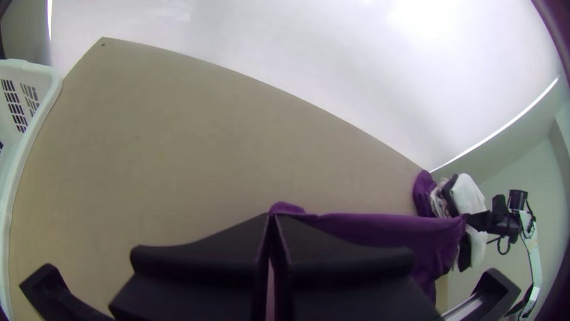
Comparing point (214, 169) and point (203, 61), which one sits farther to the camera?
point (203, 61)

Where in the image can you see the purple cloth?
(380, 229)

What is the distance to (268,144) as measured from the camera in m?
0.318

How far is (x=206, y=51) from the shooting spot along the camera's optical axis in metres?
0.429

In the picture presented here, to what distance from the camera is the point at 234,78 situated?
347 mm

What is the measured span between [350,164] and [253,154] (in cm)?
22.1

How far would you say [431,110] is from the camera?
561 millimetres

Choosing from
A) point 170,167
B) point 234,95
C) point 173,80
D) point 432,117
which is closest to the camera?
point 170,167

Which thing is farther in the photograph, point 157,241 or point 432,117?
point 432,117

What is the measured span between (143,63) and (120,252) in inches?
11.26

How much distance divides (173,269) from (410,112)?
30.75 inches

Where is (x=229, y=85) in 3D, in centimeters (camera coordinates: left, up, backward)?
(7.2, 13.6, -33.3)

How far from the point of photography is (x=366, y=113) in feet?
2.001

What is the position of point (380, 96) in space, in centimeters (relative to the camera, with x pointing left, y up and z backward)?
(-33.6, 20.8, -54.1)

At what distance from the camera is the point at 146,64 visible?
26.7 centimetres

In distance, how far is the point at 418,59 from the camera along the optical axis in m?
0.403

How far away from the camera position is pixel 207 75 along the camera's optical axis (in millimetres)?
320

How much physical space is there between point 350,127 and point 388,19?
0.295m
